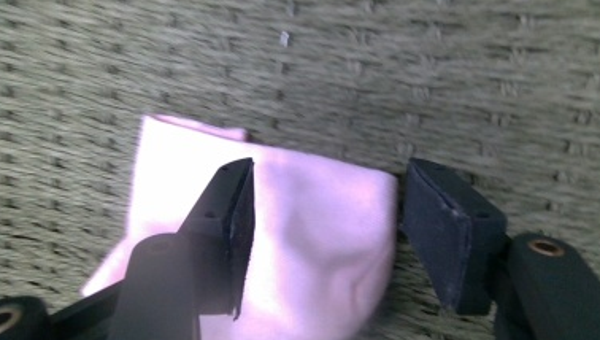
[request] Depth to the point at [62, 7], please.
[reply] The range from the camera to the point at [62, 7] is 14.4 centimetres.
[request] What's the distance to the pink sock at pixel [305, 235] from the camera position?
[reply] The pink sock at pixel [305, 235] appears at a camera distance of 10.1 centimetres.
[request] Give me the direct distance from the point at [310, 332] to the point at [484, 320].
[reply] Going straight from the point at [310, 332] to the point at [484, 320] covers 6.1 centimetres.
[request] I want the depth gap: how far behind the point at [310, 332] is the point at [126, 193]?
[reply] Seen from the camera, the point at [126, 193] lies further off than the point at [310, 332] by about 2.9 centimetres.
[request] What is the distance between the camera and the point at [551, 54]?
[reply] By my estimate, the point at [551, 54] is 10.7 centimetres from the camera.
